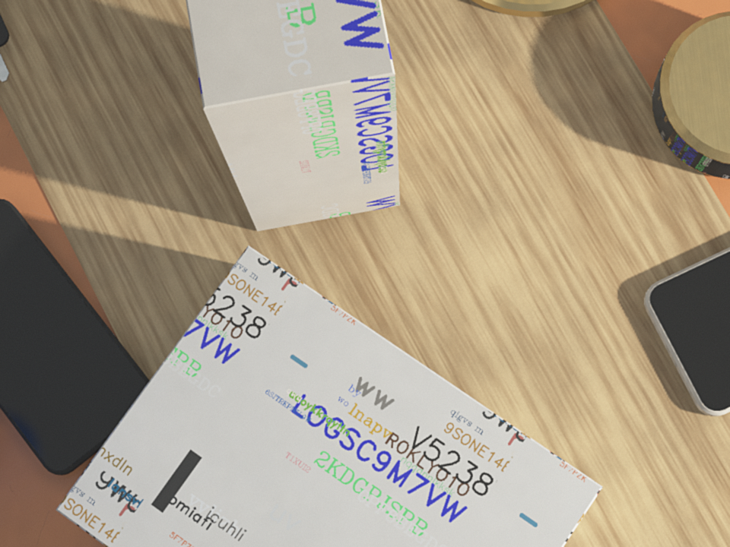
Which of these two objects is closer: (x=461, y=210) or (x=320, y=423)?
(x=320, y=423)

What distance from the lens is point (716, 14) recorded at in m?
0.766

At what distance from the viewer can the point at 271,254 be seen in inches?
30.67

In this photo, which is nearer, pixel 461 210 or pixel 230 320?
pixel 230 320

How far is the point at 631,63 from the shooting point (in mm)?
795

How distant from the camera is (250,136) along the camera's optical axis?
24.56 inches

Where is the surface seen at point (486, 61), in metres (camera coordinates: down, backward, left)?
(-0.117, -0.798, -0.067)

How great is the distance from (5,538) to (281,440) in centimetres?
16.6

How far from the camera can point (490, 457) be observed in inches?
27.34

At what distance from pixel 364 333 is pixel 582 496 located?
0.428ft

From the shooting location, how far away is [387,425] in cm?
69.9

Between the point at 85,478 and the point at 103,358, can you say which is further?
the point at 103,358

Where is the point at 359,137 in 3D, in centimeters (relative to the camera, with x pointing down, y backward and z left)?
(-6.1, -65.3, 0.3)

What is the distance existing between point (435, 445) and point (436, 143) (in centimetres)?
17.9

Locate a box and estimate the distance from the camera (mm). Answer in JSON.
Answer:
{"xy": [314, 441], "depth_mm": 699}

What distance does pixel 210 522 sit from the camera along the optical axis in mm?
692

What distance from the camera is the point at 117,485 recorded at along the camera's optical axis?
0.698 metres

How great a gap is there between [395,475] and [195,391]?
10.5cm
